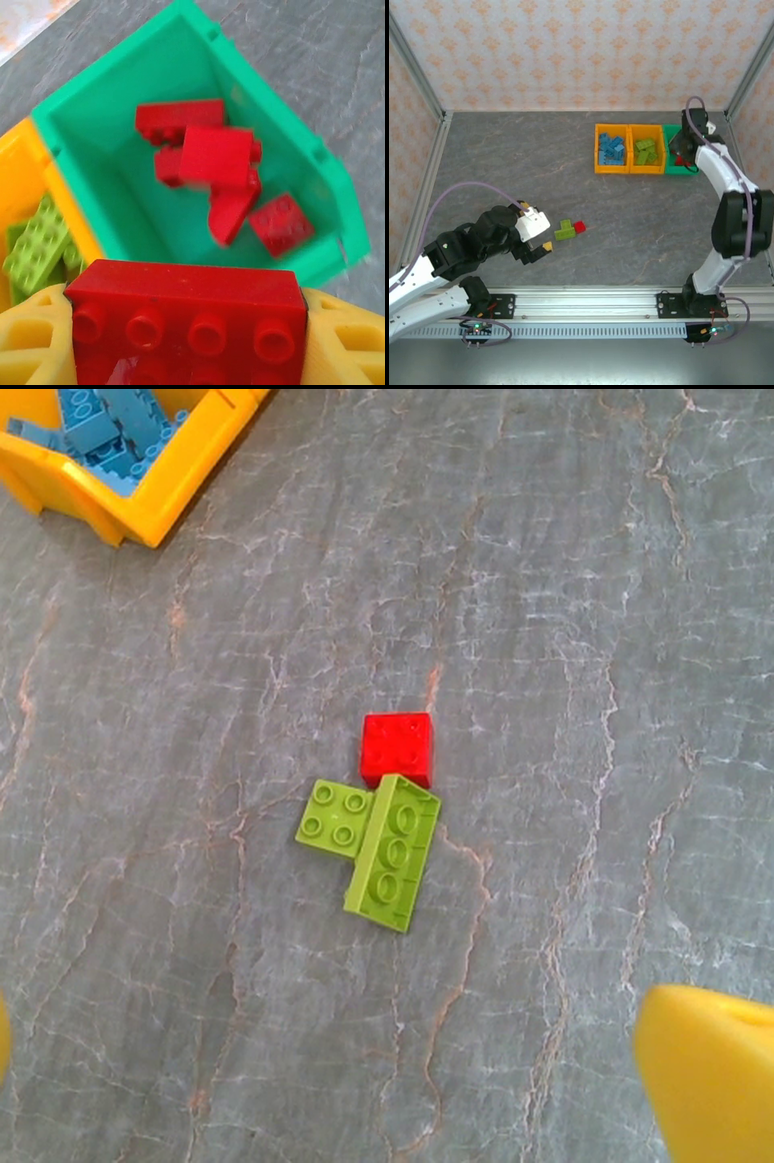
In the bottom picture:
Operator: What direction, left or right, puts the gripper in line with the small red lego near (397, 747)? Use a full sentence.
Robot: To line up with the small red lego near (397, 747), the gripper must shift right.
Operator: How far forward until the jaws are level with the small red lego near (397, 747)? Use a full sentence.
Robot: To be level with the small red lego near (397, 747), the gripper must still advance 0.205m.
